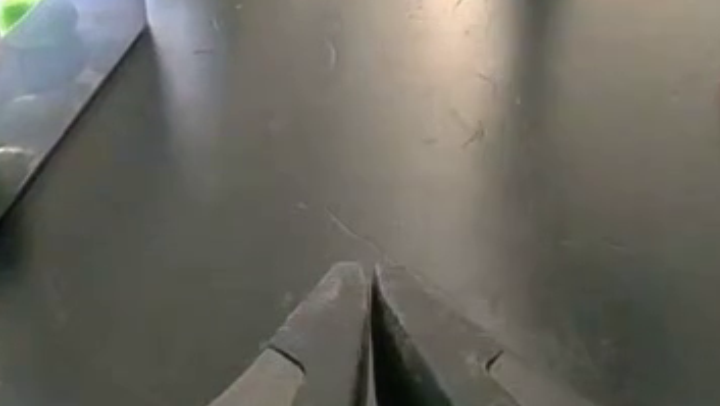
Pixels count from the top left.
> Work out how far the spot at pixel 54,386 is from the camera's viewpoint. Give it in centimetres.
Around 18.1 centimetres.
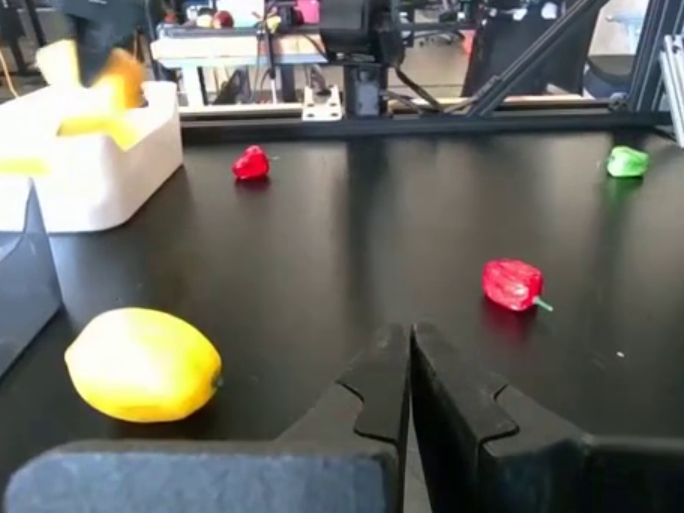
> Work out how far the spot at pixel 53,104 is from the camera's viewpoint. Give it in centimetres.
Around 51.0 centimetres.
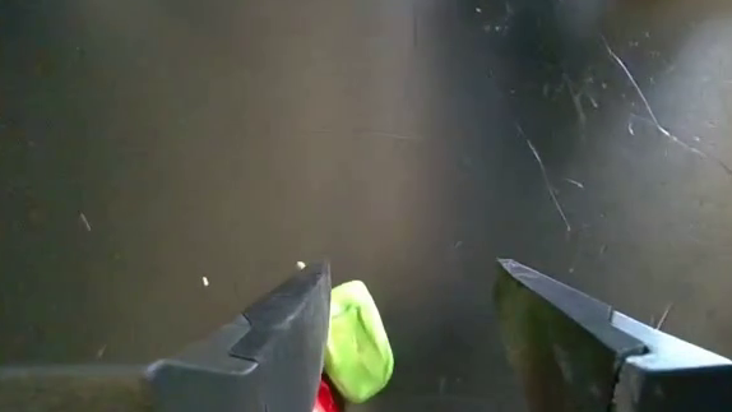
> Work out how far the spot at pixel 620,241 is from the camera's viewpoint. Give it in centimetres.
Around 15.3 centimetres.
